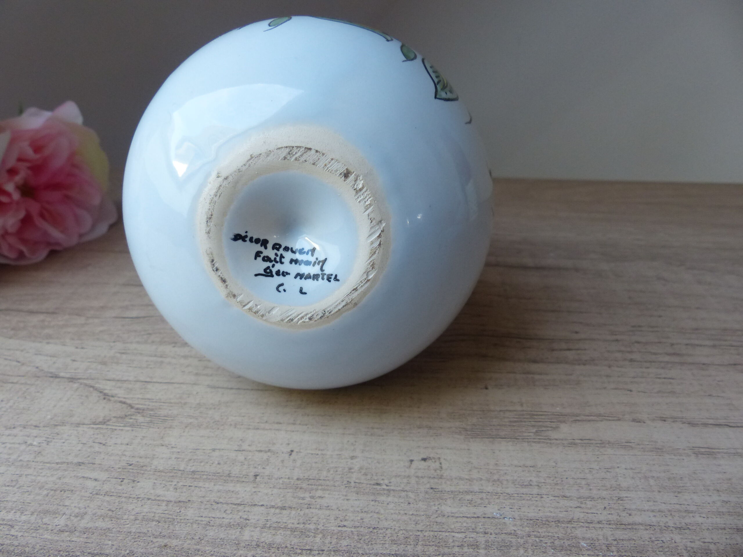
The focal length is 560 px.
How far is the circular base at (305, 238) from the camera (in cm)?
14.1
